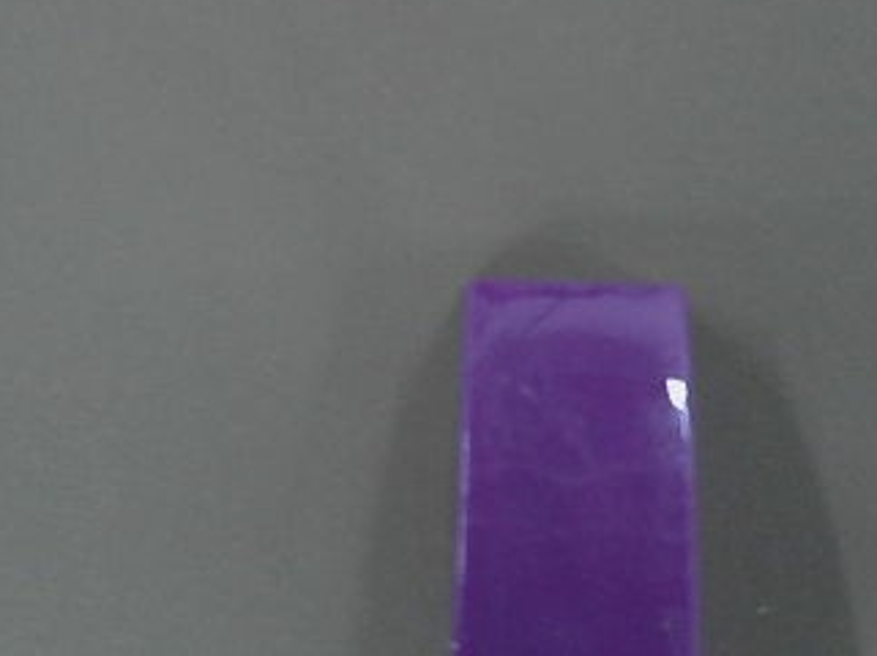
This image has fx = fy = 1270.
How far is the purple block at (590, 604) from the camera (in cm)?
16.8
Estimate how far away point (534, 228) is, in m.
0.199
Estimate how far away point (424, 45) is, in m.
0.201
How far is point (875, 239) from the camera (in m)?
0.199
